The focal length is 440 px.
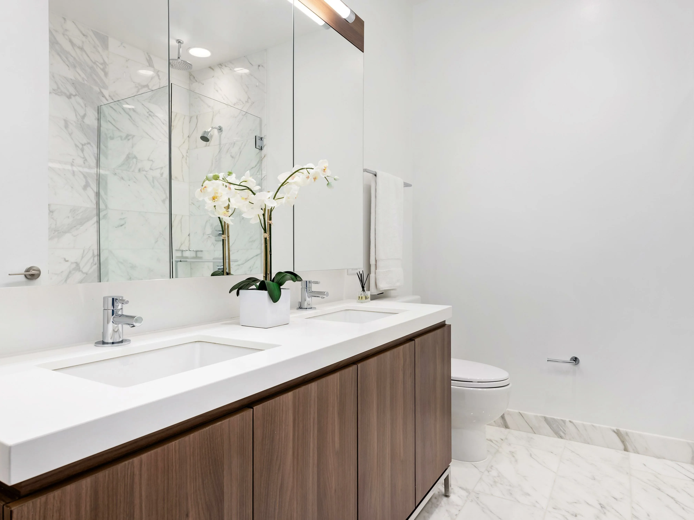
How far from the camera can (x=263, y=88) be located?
160 cm

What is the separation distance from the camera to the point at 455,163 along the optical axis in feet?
8.91

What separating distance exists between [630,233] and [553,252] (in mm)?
368

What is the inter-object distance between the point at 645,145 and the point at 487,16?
117cm

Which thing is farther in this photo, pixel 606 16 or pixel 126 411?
pixel 606 16

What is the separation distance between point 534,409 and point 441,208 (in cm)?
128

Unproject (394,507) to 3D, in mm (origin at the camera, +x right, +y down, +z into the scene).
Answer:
(146, 753, 1342)

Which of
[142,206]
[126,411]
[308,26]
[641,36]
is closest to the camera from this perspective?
[126,411]

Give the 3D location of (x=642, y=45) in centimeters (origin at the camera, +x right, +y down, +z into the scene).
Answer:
(148, -108, 220)

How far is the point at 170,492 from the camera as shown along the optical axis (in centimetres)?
66

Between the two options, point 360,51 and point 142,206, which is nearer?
point 142,206

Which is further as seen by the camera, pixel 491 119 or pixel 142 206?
pixel 491 119

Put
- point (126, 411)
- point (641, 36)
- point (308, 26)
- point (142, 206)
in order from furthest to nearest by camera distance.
point (641, 36), point (308, 26), point (142, 206), point (126, 411)

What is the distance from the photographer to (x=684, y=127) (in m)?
2.12

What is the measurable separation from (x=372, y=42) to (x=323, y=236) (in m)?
1.20

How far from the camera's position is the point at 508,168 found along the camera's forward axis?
8.35 ft

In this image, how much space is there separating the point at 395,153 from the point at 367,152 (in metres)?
0.34

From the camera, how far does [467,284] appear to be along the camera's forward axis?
8.75 ft

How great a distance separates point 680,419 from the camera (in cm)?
213

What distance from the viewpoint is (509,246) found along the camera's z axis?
2.54 metres

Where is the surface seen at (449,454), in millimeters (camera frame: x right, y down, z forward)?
(420, 800, 1811)

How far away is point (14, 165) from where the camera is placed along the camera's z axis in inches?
36.3

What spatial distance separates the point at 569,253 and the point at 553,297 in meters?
0.25
